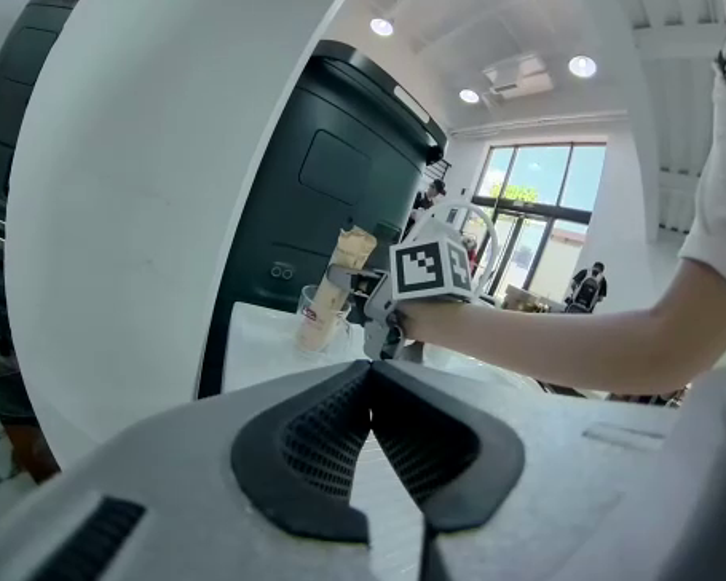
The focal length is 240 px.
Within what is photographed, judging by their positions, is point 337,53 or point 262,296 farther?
point 262,296

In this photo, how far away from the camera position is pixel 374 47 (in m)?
3.695

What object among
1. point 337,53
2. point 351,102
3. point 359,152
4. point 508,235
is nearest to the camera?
point 337,53

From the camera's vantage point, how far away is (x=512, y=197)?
516.1cm

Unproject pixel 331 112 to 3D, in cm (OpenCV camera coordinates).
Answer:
(-6.9, -36.0, 40.5)

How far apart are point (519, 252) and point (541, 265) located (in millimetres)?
641

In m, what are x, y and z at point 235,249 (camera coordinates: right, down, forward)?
(-0.250, -0.072, 0.437)

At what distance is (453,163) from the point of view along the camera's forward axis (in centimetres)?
626.4

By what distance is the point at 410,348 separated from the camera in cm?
30.3

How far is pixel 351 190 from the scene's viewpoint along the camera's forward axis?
51.7 centimetres

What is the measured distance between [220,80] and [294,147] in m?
0.315

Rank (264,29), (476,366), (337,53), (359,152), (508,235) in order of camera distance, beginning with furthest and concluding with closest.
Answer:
(508,235)
(476,366)
(359,152)
(337,53)
(264,29)

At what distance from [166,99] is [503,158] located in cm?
737.9

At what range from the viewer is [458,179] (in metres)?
6.173

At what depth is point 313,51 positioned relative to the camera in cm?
31.1

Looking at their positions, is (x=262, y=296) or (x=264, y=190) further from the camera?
(x=262, y=296)

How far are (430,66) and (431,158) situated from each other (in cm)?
640.4

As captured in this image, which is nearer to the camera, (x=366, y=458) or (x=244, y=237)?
(x=366, y=458)

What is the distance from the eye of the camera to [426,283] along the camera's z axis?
243mm

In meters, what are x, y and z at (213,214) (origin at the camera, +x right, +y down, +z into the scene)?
(-0.115, -0.054, 0.161)

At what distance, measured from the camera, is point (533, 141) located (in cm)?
446.0

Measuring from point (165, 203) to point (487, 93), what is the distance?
23.523 feet

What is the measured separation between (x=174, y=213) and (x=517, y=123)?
6.884 meters
